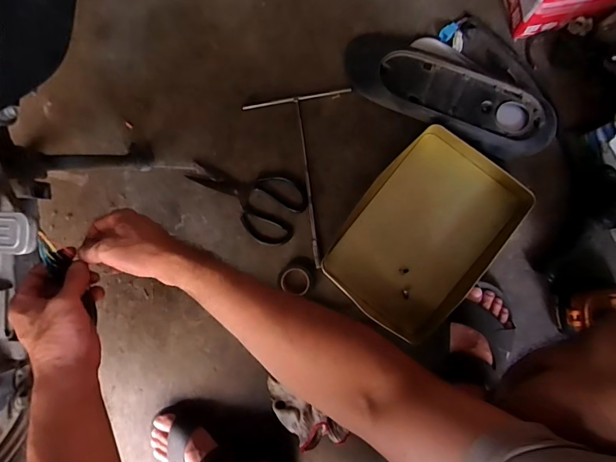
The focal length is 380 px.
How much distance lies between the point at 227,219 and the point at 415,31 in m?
0.48

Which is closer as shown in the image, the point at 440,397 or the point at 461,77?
the point at 440,397

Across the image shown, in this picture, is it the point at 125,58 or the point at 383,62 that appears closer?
the point at 383,62

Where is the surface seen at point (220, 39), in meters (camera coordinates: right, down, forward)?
(-0.160, -0.351, 0.703)

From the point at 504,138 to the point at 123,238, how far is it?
0.57 m

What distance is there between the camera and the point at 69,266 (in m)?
0.44

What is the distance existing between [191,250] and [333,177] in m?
0.33

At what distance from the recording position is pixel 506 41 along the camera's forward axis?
647 millimetres

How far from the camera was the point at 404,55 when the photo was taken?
63.2cm

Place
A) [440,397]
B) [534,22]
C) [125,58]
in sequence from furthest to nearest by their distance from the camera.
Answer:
[125,58] → [534,22] → [440,397]

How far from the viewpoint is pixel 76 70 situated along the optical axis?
757 mm

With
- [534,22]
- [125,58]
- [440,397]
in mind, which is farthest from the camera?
[125,58]

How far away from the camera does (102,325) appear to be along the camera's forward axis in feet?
2.41

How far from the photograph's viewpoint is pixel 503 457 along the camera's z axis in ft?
0.75

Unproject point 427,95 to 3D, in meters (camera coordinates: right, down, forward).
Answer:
(0.202, -0.229, 0.627)

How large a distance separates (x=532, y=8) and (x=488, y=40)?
8.6cm

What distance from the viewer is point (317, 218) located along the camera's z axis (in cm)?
67.5

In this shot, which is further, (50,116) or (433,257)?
(50,116)

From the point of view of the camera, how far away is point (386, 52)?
0.63 m

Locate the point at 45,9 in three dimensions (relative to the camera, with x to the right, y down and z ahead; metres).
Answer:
(-0.321, -0.272, 0.482)

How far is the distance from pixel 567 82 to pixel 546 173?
0.17m

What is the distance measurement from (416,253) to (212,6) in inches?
23.21

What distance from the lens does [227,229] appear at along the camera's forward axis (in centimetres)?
70.1
